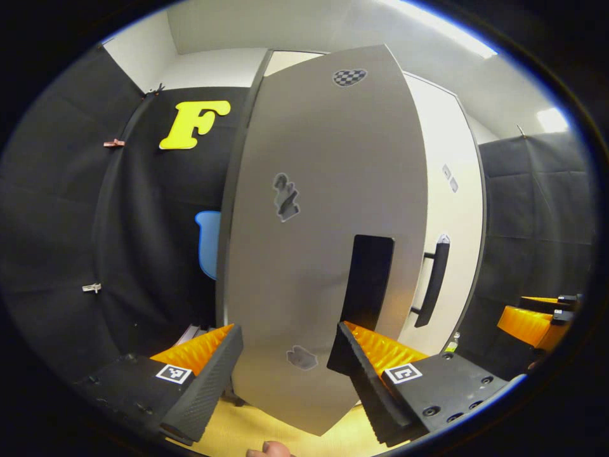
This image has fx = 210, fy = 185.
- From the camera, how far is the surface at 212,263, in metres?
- 0.788 metres
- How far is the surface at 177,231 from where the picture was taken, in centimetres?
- 73.7 centimetres
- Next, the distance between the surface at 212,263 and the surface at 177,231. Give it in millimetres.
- 216 millimetres
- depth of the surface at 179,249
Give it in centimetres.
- 74.1 centimetres
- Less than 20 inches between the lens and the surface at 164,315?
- no
